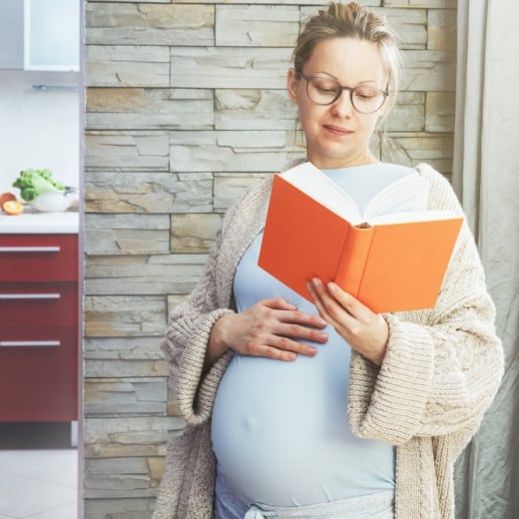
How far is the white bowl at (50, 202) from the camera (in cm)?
412.5
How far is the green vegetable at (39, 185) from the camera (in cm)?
413.7
